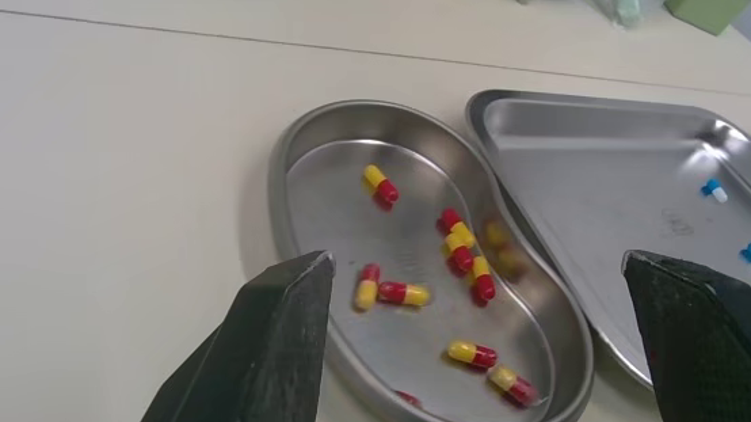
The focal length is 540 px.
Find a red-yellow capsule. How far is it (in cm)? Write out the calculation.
Location: (462, 352)
Endpoints: (448, 347), (496, 360)
Apparent span = sqrt((496 - 448)^2 + (360 - 347)^2) = 50 px
Actual span ≈ 2.1 cm
Distance = focal length * actual span / apparent span = 540 * 2.1 / 50 = 22.7 cm
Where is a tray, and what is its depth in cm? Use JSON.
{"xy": [387, 349], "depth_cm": 21.0}
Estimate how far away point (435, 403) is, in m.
0.200
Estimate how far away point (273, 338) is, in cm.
6.8
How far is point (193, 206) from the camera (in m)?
0.223
